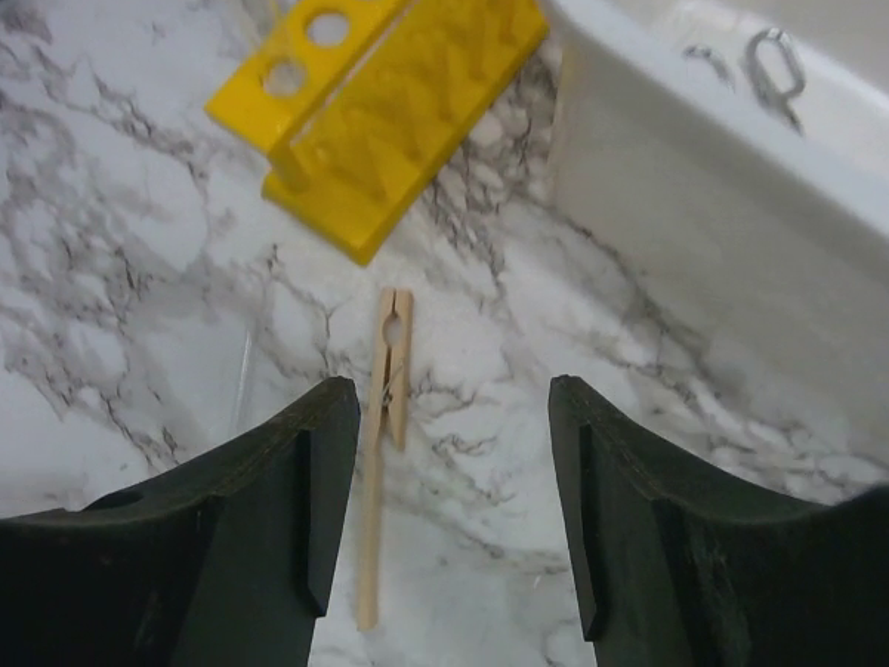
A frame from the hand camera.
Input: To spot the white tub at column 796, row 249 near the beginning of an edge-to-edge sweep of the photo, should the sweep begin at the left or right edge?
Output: Right.
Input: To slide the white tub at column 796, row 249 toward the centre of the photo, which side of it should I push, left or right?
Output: Right.
